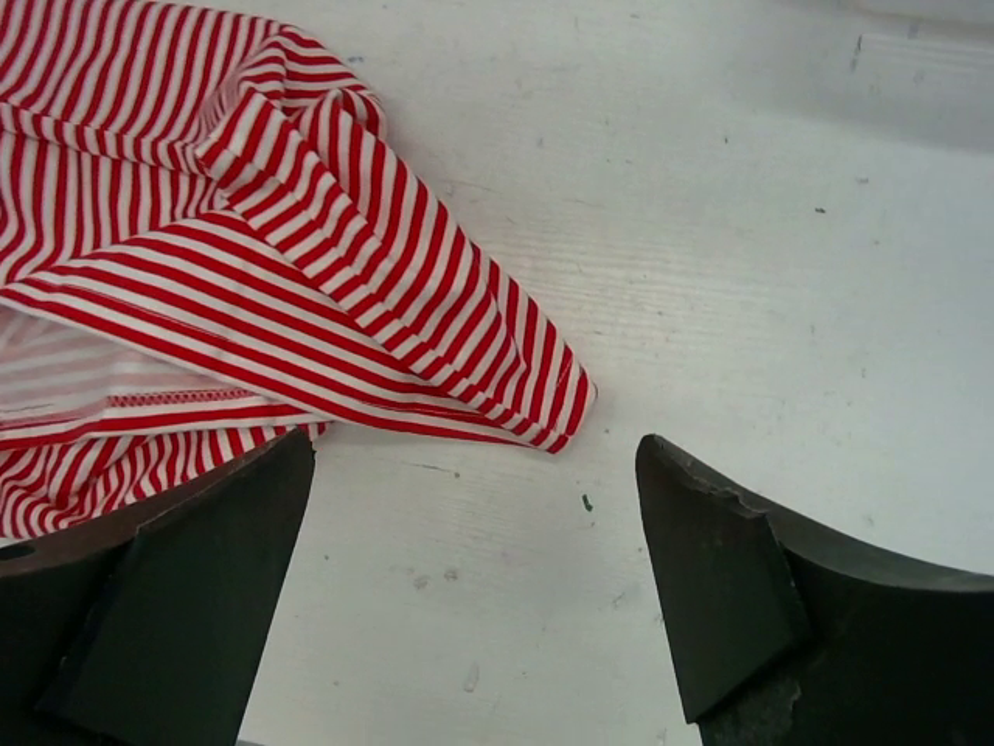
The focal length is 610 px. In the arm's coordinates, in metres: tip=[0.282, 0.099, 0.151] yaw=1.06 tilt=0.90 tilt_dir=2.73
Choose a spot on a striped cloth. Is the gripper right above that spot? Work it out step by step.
Striped cloth: pixel (229, 271)
Where the gripper would land: (514, 422)
Gap right in the image: about -0.113 m
Gap up in the image: about 0.060 m
Image right, in the arm's axes = (cos(yaw), sin(yaw)) = (cos(1.06), sin(1.06)) = (0.489, 0.872)
Image up, in the arm's axes = (-sin(yaw), cos(yaw)) = (-0.872, 0.489)
Move = gap right * image right + gap up * image up = -0.113 * (0.489, 0.872) + 0.060 * (-0.872, 0.489) = (-0.108, -0.069) m
Goal = tip + move = (0.282, 0.099) + (-0.108, -0.069) = (0.174, 0.030) m
Distance to move = sqrt((-0.108)^2 + (-0.069)^2) = 0.128 m
Lined up (within 0.02 m)? 0.128 >= 0.02, so no
